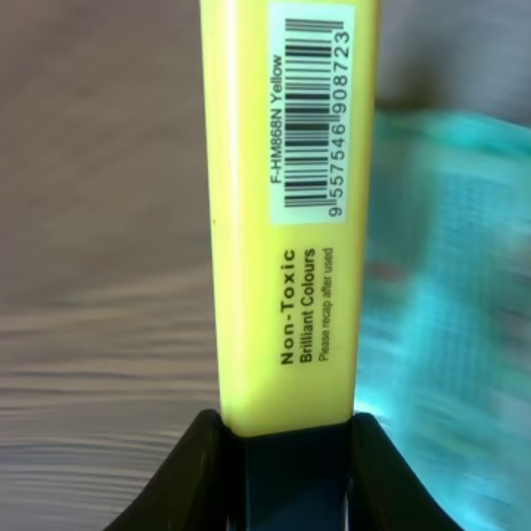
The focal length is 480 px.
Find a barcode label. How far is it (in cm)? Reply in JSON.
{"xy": [309, 27], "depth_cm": 6.5}
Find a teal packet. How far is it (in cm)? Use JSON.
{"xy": [493, 189], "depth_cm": 13.9}
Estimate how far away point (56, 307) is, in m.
0.215
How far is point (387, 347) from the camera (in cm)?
16.1
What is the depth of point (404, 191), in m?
0.148
